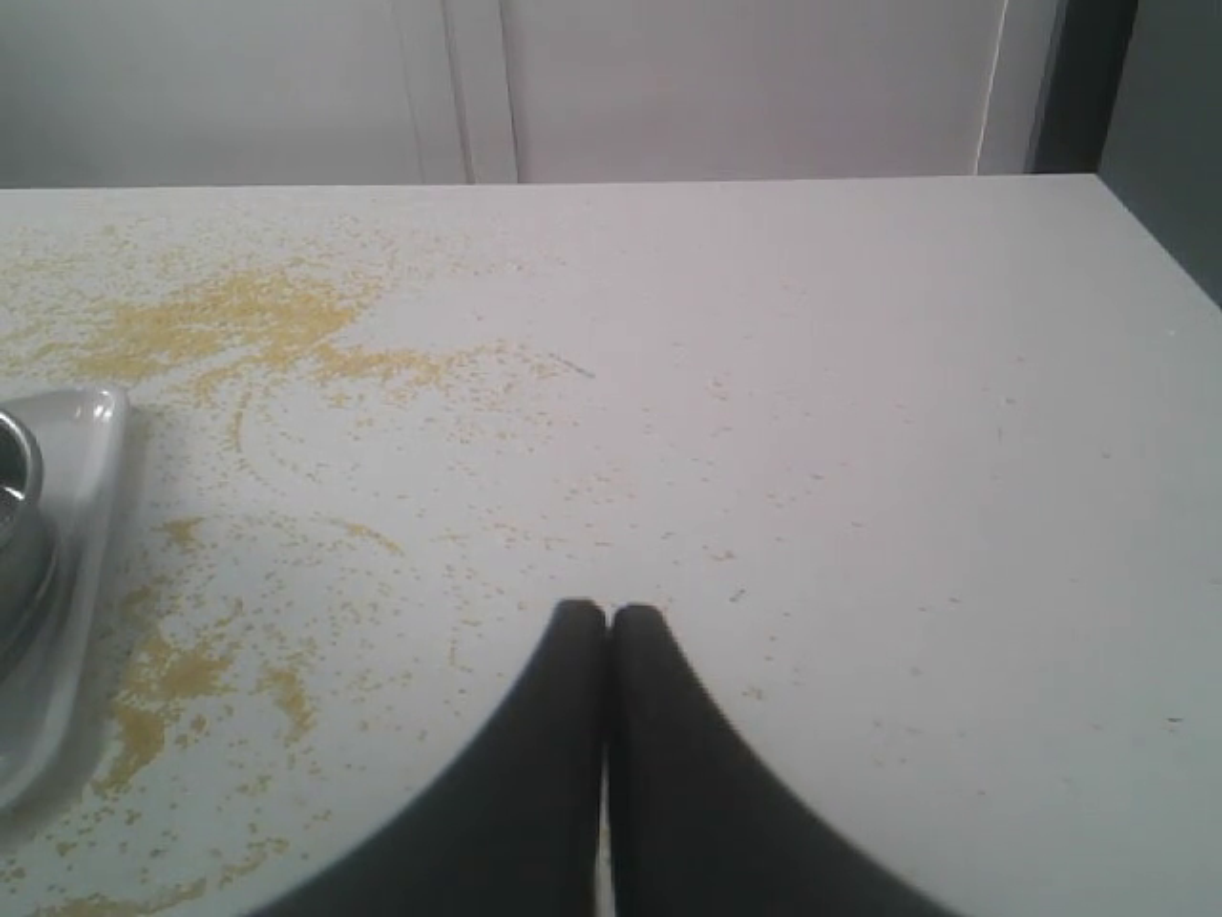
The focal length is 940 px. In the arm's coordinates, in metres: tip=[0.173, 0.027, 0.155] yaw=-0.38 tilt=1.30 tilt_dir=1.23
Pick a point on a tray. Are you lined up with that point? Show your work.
Tray: at (81, 553)
Where the gripper would land, going straight down: below the image
Gap right in the image ~ -0.234 m
Gap up in the image ~ 0.207 m
Image right, in the arm's axes = (cos(yaw), sin(yaw)) = (cos(-0.38), sin(-0.38)) = (0.929, -0.371)
Image up, in the arm's axes = (-sin(yaw), cos(yaw)) = (0.371, 0.929)
Move = gap right * image right + gap up * image up = -0.234 * (0.929, -0.371) + 0.207 * (0.371, 0.929) = (-0.141, 0.279) m
New position = tip + move = (0.173, 0.027) + (-0.141, 0.279) = (0.032, 0.306) m
Length of the move = sqrt((-0.141)**2 + 0.279**2) = 0.313 m
Lined up (within 0.02 m)? 0.313 >= 0.02, so no
